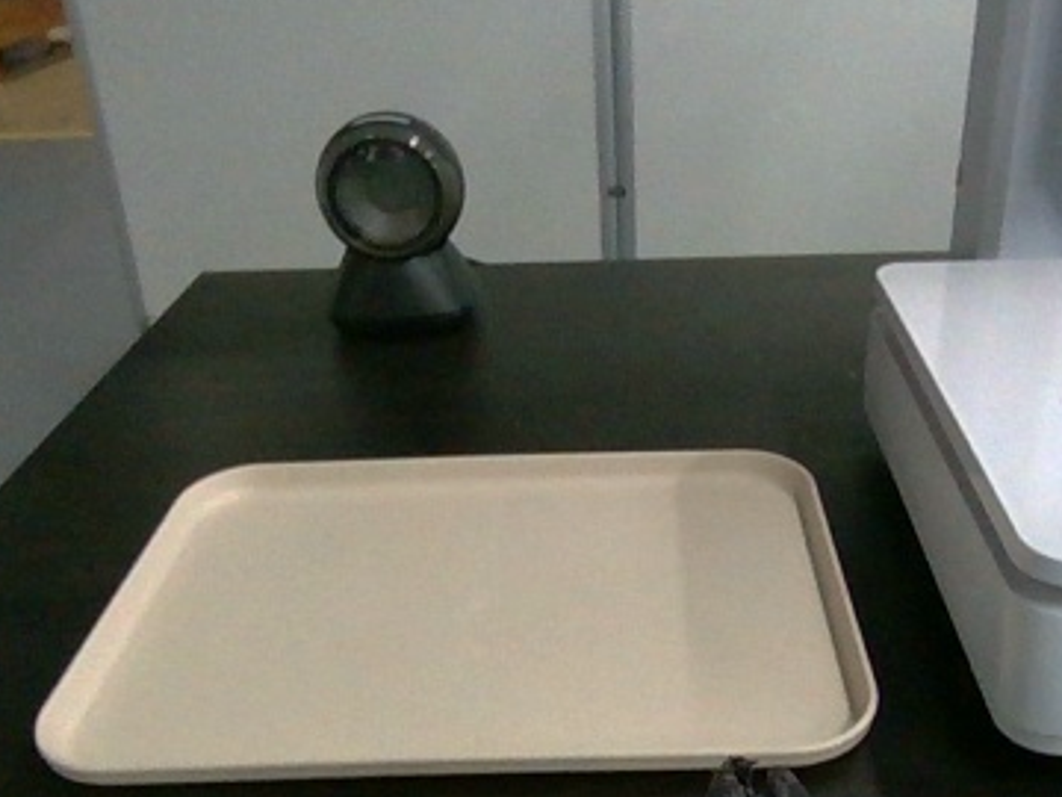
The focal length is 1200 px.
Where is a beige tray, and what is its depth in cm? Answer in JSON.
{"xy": [494, 609], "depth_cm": 50.2}
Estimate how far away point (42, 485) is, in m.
0.615
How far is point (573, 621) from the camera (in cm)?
49.3
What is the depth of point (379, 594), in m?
0.517
